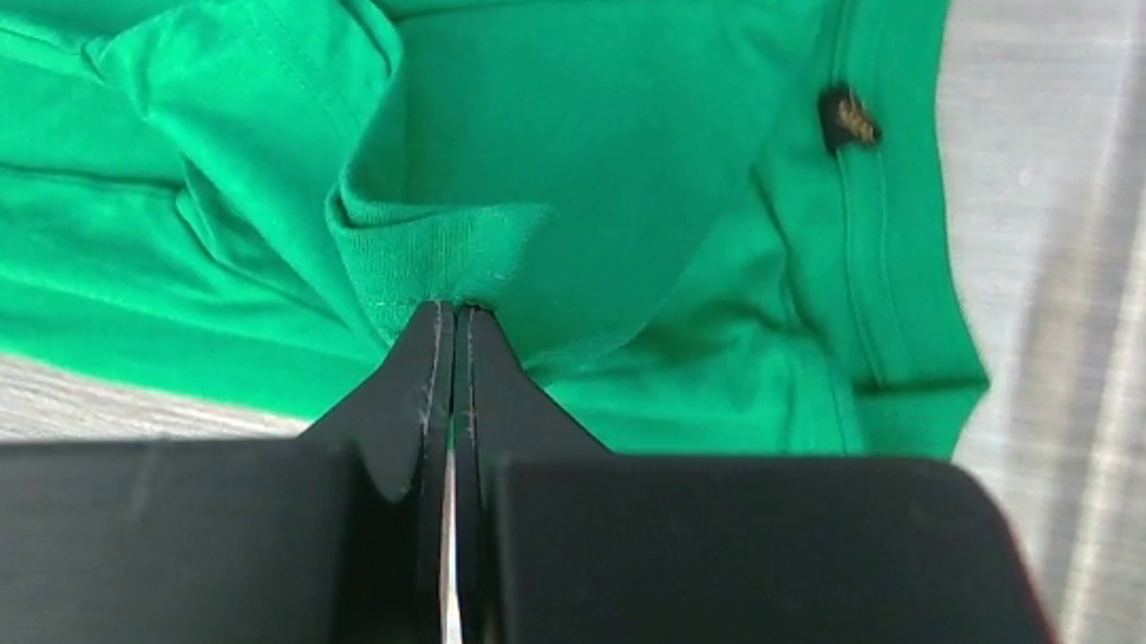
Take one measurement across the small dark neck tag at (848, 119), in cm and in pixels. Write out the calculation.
True span ≈ 1.7 cm
Edge pixels: (841, 84), (855, 146)
Span in the image = √((855 − 841)² + (146 − 84)²) = 64 px
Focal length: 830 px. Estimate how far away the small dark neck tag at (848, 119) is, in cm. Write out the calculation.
Depth = focal length × true span ÷ span in the image = 830 × 1.7 ÷ 64 = 22.0 cm
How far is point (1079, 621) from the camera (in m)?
0.216
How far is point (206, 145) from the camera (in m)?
0.264
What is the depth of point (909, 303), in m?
0.219
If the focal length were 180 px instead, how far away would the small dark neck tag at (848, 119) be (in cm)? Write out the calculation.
Depth = focal length × true span ÷ span in the image = 180 × 1.7 ÷ 64 = 4.8 cm
